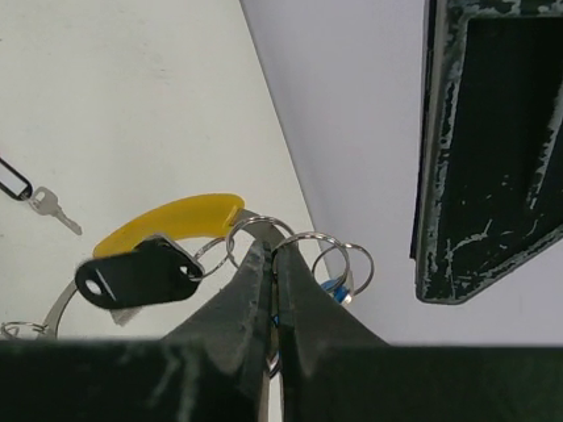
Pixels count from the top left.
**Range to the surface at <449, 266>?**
13 cm

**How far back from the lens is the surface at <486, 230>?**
13 cm

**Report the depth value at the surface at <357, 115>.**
75 cm

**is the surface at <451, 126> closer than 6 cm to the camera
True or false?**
false

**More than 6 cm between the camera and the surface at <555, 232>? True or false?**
true

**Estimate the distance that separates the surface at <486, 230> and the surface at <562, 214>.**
2 cm

